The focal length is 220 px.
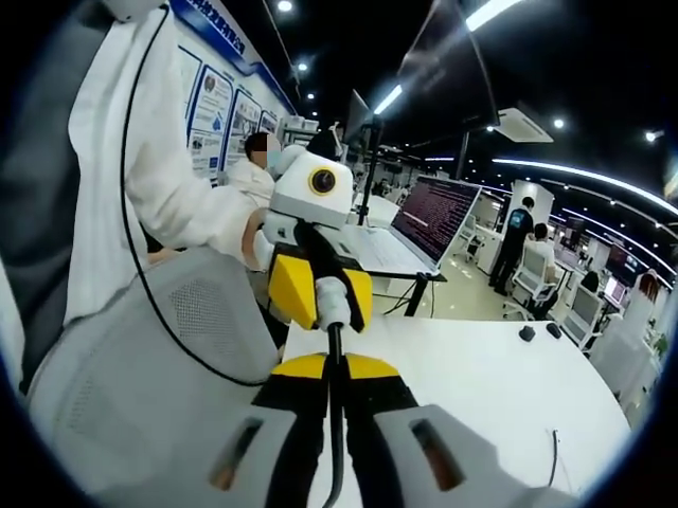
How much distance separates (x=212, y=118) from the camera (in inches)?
64.10

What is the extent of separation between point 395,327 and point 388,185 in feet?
15.325

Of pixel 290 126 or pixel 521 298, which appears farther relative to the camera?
pixel 290 126

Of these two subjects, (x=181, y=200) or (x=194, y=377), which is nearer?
(x=194, y=377)

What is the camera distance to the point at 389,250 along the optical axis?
2.023 ft

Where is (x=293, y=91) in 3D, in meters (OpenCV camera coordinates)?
(-0.886, -3.269, 3.499)

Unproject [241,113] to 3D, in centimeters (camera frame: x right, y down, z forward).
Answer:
(-120.9, -176.7, 217.2)

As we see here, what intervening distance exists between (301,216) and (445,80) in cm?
51.2

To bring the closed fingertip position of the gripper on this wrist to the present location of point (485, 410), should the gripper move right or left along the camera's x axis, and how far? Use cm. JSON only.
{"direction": "right", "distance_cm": 29.3}

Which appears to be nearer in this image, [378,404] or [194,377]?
[378,404]

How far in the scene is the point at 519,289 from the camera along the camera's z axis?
2493 millimetres

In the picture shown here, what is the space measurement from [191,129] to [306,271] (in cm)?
207.8

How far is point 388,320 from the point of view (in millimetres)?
560

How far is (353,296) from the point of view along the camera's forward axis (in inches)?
5.27

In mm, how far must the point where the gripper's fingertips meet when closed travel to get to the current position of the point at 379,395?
59

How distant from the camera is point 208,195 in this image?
0.829 feet

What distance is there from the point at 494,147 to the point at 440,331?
5.213m

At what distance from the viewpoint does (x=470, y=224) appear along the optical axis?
3939mm

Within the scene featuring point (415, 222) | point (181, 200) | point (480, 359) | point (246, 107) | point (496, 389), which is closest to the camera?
point (181, 200)

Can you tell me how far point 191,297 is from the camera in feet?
0.703

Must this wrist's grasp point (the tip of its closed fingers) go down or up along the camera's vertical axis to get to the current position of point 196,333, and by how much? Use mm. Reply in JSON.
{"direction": "down", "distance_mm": 29}

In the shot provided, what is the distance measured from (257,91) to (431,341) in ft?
11.178

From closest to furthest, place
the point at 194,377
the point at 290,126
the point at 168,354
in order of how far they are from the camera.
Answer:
1. the point at 168,354
2. the point at 194,377
3. the point at 290,126

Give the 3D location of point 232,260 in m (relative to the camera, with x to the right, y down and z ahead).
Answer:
(-0.151, 0.007, 0.294)

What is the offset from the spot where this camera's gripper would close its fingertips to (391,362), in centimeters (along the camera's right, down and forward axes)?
(10.6, 15.9, 29.4)

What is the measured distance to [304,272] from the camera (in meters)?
0.134

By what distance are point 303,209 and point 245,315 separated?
201 millimetres
